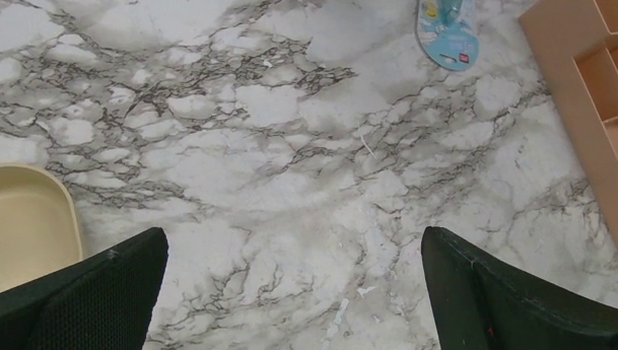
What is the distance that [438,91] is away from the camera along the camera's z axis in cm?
46.7

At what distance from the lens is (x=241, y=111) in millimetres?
390

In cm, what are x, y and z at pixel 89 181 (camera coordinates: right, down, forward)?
(-16.6, 0.5, 33.4)

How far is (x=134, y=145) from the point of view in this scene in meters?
0.352

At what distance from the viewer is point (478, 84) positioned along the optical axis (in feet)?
1.604

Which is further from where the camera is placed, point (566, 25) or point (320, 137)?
point (566, 25)

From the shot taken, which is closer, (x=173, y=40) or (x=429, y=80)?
(x=173, y=40)

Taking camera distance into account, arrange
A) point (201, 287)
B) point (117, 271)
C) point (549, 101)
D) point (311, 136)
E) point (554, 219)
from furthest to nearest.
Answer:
1. point (549, 101)
2. point (554, 219)
3. point (311, 136)
4. point (201, 287)
5. point (117, 271)

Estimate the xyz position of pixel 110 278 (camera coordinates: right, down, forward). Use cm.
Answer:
(-4.8, 2.5, 10.7)

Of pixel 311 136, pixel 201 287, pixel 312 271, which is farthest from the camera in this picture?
pixel 311 136

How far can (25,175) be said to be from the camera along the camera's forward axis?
0.297 metres

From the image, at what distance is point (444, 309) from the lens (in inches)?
4.91

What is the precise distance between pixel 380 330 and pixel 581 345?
1.071 ft

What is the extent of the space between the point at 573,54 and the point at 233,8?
374mm

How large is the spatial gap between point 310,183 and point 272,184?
3.4 centimetres

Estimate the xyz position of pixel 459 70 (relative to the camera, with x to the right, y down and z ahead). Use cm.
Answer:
(16.6, -11.5, 48.4)

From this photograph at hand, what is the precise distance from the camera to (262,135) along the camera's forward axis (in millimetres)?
389

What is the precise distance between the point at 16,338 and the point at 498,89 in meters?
0.515

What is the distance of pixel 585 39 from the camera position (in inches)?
18.52

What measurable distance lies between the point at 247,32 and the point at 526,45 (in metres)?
0.347

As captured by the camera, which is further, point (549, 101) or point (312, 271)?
point (549, 101)

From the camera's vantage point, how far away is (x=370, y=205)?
40.2 centimetres

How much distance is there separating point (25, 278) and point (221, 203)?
14.5 centimetres
